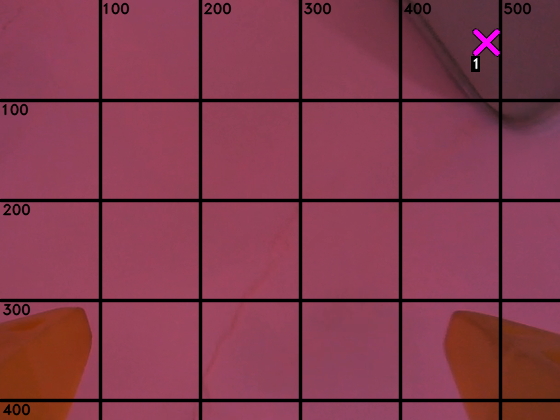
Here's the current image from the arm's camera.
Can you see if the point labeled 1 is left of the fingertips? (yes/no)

No.

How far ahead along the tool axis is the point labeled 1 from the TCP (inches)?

4.2 in.

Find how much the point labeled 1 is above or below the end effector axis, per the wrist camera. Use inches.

Up: 2.5 in.

